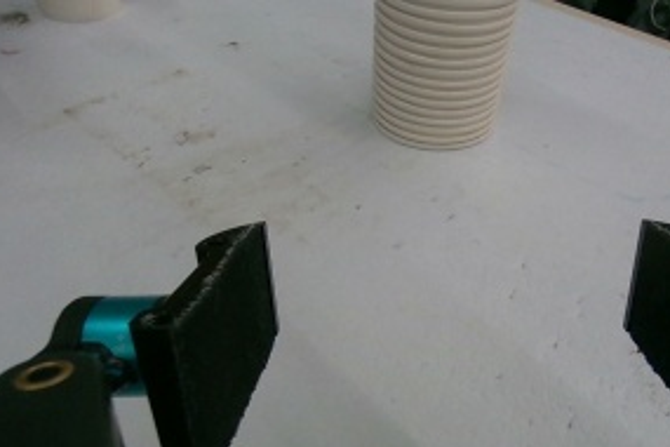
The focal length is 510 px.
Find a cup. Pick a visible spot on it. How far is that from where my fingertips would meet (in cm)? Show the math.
Where the fingertips would meet: at (451, 311), depth ≈ 11.2 cm
Cup: at (440, 38), depth ≈ 23.5 cm
Forward = object depth - fingertip depth = 23.5 - 11.2 = 12.3 cm
Right of the fingertips ≈ 0.5 cm
Down from the fingertips ≈ -11.9 cm
Straight-line distance = sqrt(forward^2 + right^2 + down^2) = sqrt(12.3^2 + 0.5^2 + (-11.9)^2) = 17.1 cm
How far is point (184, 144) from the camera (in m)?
0.268
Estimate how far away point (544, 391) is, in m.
0.183
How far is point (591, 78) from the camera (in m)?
0.351
